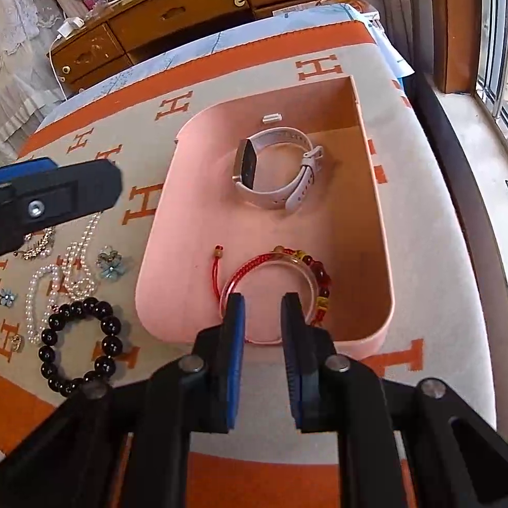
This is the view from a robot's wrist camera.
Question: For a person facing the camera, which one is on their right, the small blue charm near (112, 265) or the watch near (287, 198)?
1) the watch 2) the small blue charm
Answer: 2

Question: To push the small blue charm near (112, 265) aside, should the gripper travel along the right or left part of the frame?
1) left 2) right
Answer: 1

